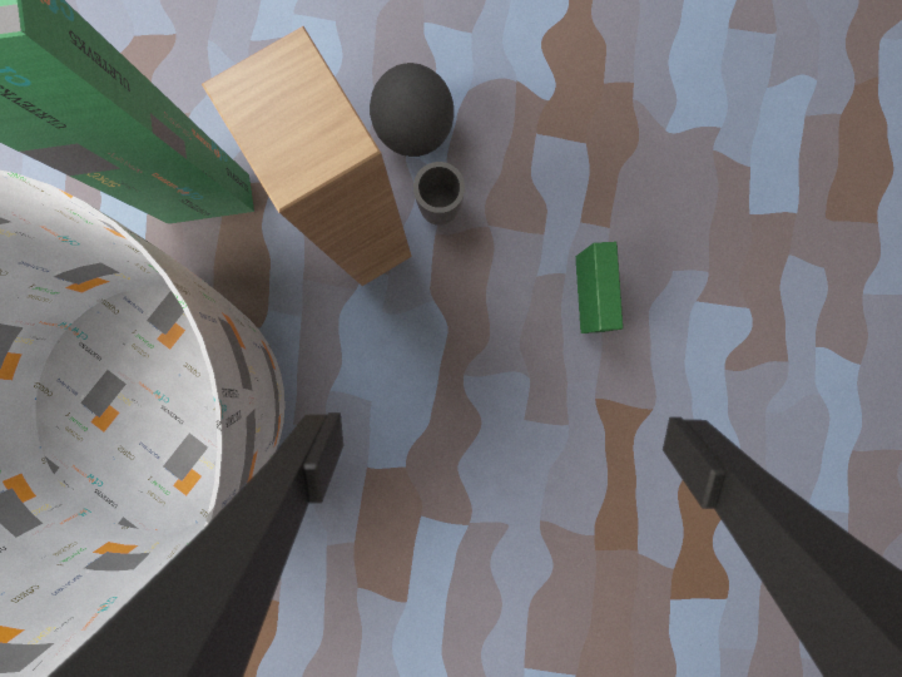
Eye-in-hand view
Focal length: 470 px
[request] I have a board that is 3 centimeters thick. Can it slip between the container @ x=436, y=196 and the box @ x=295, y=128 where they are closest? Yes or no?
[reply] No
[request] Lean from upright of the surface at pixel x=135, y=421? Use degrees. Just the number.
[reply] 90
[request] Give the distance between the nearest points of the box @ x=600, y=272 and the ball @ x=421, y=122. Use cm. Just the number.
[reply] 12
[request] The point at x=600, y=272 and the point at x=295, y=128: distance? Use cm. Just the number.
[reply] 21
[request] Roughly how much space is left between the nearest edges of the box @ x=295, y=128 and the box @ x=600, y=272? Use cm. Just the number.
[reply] 12
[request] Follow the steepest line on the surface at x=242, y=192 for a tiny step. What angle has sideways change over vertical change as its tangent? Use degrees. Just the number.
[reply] 0
